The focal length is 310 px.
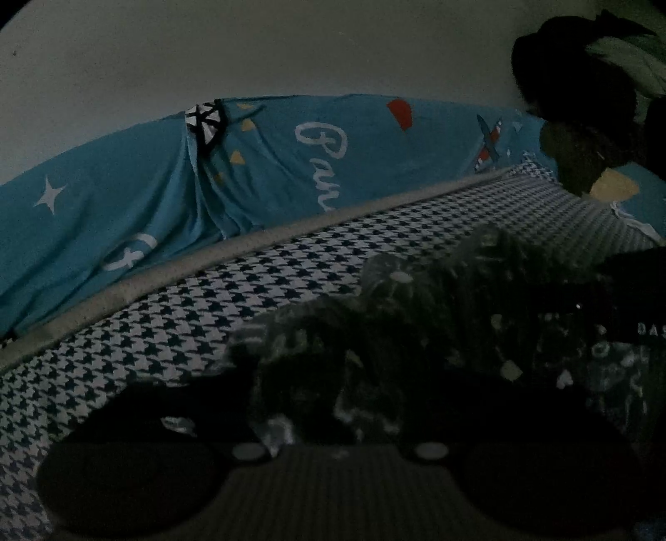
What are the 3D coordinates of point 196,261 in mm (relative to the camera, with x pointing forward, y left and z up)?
(334, 167, 28)

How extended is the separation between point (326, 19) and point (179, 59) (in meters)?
0.248

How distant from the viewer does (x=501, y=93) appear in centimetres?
73.0

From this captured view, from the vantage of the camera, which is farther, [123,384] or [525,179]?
[525,179]

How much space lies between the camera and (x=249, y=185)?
0.359 meters

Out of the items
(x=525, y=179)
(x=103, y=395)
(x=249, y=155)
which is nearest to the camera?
(x=103, y=395)

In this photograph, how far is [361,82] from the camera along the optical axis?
1.536ft

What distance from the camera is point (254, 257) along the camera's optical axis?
0.360 m

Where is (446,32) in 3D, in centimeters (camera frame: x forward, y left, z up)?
(51.3, -25.2, 59.2)

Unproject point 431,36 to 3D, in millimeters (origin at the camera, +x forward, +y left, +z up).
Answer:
(496, -202, 548)

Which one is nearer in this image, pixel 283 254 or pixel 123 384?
pixel 123 384

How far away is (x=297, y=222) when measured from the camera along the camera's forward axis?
408mm

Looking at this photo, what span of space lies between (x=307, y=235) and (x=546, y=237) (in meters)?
0.400

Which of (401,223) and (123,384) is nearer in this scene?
(123,384)

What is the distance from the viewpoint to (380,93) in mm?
501

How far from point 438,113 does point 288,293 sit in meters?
0.473

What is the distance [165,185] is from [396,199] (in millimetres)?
348

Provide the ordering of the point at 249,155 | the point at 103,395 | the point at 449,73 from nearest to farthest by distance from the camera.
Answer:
1. the point at 103,395
2. the point at 249,155
3. the point at 449,73

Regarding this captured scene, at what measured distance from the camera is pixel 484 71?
25.32 inches

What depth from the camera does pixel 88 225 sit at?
0.256m

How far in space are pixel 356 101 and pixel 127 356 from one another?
461 mm

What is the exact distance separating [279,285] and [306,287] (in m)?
0.030

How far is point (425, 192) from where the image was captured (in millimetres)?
520
